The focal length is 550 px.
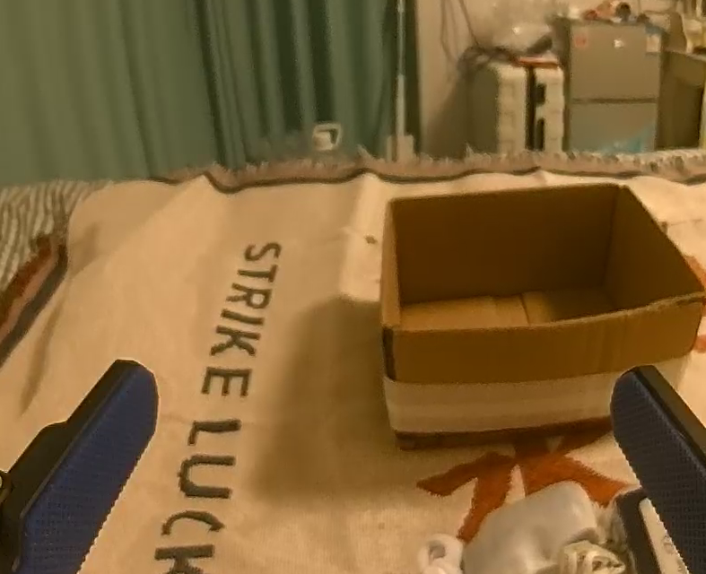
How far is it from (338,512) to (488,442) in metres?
0.115

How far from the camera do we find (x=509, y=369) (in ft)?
1.073

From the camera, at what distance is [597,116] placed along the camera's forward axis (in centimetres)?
184.4

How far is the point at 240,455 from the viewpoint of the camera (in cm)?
39.6

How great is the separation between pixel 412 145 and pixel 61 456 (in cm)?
228.9

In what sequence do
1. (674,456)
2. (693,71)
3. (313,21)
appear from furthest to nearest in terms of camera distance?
(313,21)
(693,71)
(674,456)

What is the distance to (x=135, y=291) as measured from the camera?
19.61 inches

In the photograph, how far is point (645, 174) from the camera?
2.330ft

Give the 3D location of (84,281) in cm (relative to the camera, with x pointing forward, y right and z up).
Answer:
(48.3, -25.4, -0.1)

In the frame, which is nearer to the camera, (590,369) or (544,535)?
(544,535)

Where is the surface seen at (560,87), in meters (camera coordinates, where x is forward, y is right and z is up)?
(1.773, 0.737, 0.694)

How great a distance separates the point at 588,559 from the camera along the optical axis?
0.204 metres

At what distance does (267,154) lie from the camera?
2276mm

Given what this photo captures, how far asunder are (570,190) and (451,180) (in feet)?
0.915

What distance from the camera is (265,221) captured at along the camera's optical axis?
26.21 inches

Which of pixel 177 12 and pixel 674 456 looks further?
pixel 177 12

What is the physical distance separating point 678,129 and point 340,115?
4.868ft

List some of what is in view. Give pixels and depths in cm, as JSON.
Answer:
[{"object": "cardboard box", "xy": [527, 300], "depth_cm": 50.0}]
